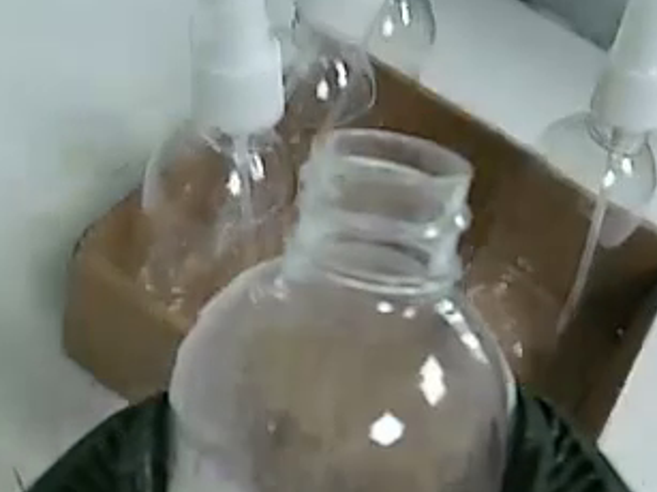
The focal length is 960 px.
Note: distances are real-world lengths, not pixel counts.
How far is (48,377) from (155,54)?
0.520 ft

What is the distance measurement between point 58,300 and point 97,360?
0.110 ft

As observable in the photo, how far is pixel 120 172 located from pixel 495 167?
5.48 inches

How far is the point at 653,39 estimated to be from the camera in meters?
0.259

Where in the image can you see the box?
(623, 328)

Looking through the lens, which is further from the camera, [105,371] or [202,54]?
[105,371]

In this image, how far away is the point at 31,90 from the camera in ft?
1.234

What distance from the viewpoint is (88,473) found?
0.360 ft

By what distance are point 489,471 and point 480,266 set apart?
236 millimetres

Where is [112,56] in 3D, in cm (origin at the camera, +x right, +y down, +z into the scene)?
(-8.8, -7.7, 39.7)

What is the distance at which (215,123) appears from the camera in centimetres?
23.7

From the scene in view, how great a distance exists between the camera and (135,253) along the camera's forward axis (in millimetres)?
283

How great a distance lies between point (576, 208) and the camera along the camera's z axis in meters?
0.304

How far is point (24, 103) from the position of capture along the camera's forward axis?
37.1 centimetres

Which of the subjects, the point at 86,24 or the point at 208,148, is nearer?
the point at 208,148

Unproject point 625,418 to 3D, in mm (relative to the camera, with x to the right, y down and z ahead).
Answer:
(106, 61, 338)

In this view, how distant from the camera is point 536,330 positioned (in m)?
0.344

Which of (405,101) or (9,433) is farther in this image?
(405,101)

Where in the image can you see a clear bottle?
(334, 388)
